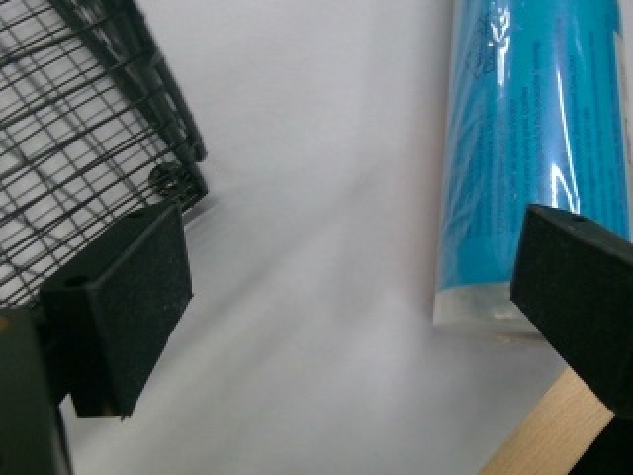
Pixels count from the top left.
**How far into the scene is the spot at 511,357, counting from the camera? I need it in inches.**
Around 6.4 in.

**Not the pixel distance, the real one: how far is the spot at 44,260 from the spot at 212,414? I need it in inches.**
roughly 3.4 in

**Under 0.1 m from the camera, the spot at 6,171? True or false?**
False

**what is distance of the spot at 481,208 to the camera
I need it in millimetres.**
About 130 mm from the camera.

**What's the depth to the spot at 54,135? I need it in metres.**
The depth is 0.176 m.

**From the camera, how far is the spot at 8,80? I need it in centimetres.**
It's about 17.9 cm away.

